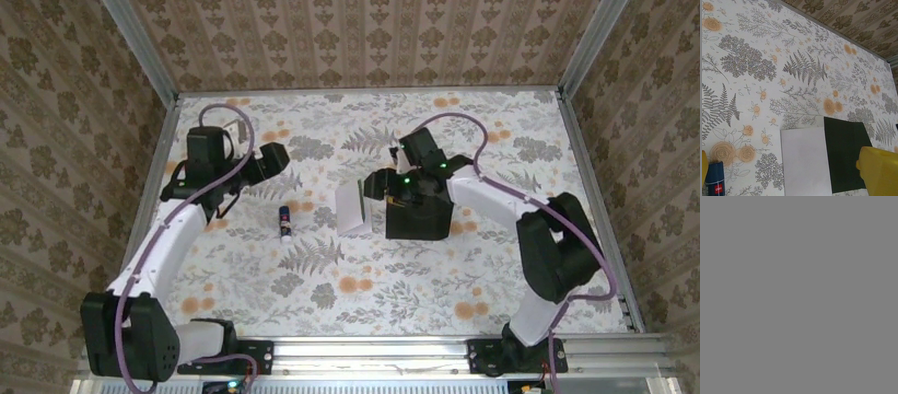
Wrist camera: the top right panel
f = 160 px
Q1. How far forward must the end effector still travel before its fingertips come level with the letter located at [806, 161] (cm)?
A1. around 15.1 centimetres

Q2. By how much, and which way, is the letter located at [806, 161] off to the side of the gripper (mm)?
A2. right 50 millimetres

